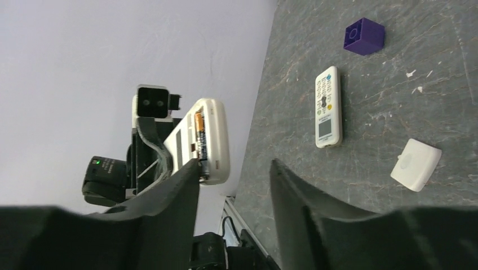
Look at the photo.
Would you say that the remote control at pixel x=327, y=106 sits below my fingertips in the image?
no
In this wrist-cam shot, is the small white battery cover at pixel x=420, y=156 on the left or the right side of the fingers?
right
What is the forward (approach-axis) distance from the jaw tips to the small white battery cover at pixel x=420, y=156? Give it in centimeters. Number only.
6.0
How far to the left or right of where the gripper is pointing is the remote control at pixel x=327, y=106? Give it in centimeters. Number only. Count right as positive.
+14.2
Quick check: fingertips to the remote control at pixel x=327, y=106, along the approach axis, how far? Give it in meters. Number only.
0.194
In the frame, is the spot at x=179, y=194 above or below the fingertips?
below
